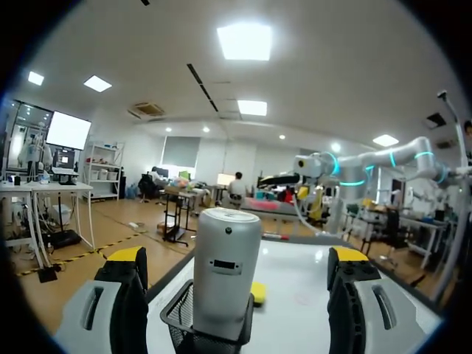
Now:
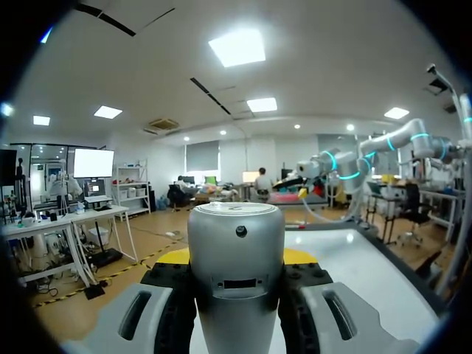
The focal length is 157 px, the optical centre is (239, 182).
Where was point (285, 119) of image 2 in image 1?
[271, 126]
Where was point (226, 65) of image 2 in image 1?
[227, 57]
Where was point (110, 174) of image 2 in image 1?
[82, 147]
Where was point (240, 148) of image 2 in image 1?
[219, 149]
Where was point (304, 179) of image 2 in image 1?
[302, 177]
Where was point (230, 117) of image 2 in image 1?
[217, 115]
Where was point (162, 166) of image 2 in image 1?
[139, 153]
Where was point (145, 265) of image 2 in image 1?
[102, 254]
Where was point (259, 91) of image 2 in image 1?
[253, 92]
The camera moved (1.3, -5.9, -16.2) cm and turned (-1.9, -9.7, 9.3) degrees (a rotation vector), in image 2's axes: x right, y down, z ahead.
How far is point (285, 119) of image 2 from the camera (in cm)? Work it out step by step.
Same point in image 1: (271, 126)
Lens distortion: too large to triangulate
Depth by eye ≈ 374.8 cm
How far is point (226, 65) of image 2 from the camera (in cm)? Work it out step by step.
Same point in image 1: (227, 57)
Lens distortion: too large to triangulate
Depth by eye ≈ 168.7 cm
